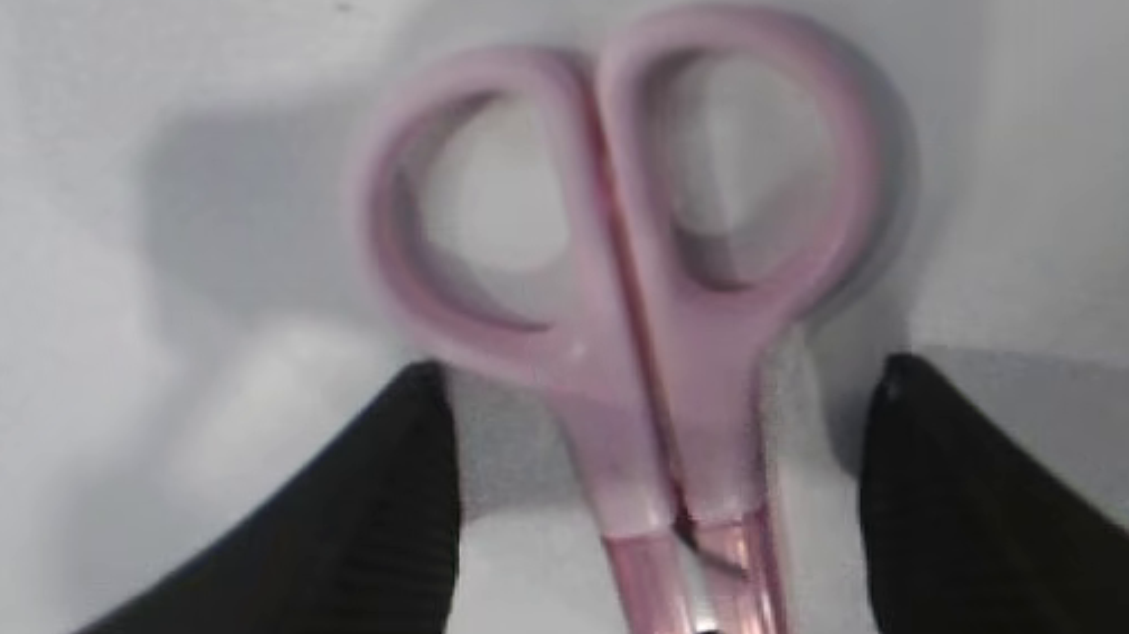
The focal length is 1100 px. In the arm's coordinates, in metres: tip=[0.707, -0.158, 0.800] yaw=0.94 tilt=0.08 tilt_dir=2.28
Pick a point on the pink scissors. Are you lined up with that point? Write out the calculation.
Pink scissors: at (630, 225)
Where the gripper would land: (655, 389)
Gap right in the picture: about -0.003 m
Gap up in the picture: about 0.020 m
Picture right, in the arm's axes = (cos(yaw), sin(yaw)) = (cos(0.94), sin(0.94)) = (0.590, 0.808)
Picture up, in the arm's axes = (-sin(yaw), cos(yaw)) = (-0.808, 0.590)
Move = gap right * picture right + gap up * picture up = -0.003 * (0.590, 0.808) + 0.020 * (-0.808, 0.590) = (-0.018, 0.009) m
New position = tip + move = (0.707, -0.158) + (-0.018, 0.009) = (0.689, -0.149) m
Length of the move = sqrt((-0.018)^2 + 0.009^2) = 0.02012 m
Lined up (within 0.02 m)? 0.02012 >= 0.02, so no
